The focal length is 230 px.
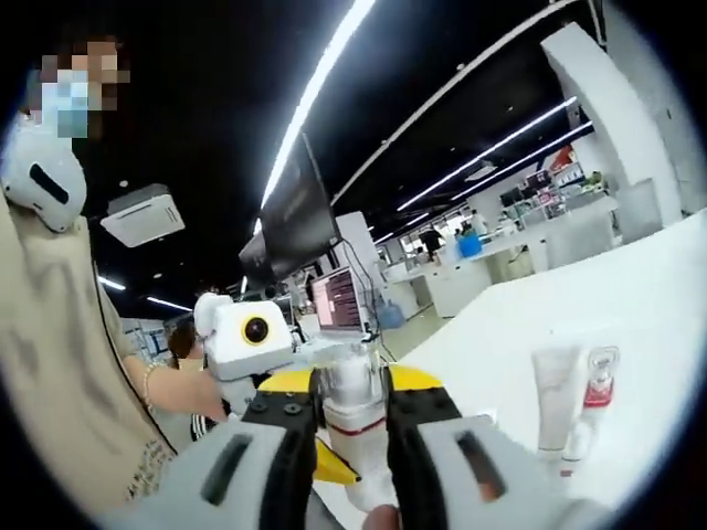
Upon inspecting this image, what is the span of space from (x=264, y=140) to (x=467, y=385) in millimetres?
2591

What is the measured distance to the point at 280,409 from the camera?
0.067 meters

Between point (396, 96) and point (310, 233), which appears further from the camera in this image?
point (396, 96)

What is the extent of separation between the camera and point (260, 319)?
0.585 feet

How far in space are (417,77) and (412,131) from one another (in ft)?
3.394

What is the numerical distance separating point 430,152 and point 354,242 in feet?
8.062

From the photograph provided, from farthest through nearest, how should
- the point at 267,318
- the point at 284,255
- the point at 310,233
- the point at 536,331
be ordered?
the point at 284,255 > the point at 310,233 > the point at 536,331 > the point at 267,318

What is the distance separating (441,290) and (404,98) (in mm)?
2531

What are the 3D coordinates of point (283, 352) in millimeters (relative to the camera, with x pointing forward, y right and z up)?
(194, -62, -80)

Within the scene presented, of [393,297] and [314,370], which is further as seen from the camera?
[393,297]

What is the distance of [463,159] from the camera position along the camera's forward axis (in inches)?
163.85

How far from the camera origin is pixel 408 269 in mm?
4164

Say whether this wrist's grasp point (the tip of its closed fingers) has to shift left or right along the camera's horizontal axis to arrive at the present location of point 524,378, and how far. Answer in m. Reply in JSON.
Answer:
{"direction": "right", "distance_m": 0.341}

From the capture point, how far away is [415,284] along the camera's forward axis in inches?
159.41

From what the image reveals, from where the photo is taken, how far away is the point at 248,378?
0.165m

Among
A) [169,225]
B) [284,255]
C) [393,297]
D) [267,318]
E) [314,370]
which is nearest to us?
[314,370]

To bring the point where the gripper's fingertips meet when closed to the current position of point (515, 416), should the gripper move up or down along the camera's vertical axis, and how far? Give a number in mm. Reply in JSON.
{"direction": "down", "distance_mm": 202}

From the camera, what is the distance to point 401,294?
3.889 metres

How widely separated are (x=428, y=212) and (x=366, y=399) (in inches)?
232.21

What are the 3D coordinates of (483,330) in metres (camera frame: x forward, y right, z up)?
(0.657, 0.435, -0.219)

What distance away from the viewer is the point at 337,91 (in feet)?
6.011

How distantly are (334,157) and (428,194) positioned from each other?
296.4 centimetres

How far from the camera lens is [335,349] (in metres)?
0.112

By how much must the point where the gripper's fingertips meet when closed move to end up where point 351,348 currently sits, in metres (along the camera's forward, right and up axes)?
(-0.017, -0.011, 0.014)

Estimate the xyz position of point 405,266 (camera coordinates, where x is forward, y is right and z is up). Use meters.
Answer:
(4.102, 0.980, -0.039)

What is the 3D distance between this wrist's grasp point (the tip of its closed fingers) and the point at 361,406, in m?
0.037

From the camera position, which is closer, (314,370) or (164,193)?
(314,370)
